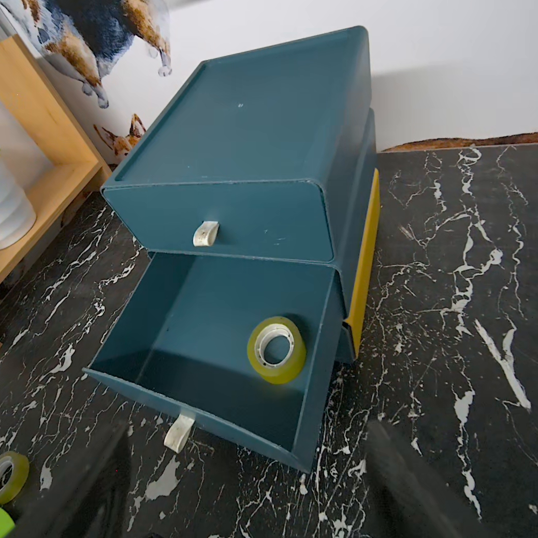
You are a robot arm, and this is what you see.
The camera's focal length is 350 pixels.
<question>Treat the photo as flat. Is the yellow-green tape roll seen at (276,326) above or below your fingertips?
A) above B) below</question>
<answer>A) above</answer>
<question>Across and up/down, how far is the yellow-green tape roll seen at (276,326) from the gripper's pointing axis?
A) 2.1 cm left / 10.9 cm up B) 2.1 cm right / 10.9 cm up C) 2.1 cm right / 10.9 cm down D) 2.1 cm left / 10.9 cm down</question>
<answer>C) 2.1 cm right / 10.9 cm down</answer>
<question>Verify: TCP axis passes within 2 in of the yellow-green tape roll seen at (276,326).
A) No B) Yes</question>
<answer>A) No</answer>
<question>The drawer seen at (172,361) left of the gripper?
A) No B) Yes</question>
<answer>B) Yes</answer>
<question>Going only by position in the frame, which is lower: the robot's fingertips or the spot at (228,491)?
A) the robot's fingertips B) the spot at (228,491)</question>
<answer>B) the spot at (228,491)</answer>
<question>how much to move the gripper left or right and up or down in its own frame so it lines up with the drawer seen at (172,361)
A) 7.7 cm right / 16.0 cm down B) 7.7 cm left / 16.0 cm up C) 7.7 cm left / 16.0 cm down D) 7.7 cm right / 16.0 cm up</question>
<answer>C) 7.7 cm left / 16.0 cm down</answer>
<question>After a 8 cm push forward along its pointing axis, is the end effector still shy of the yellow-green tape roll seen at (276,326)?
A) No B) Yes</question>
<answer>B) Yes</answer>
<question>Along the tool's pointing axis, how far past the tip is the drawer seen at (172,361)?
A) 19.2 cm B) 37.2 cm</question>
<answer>A) 19.2 cm</answer>
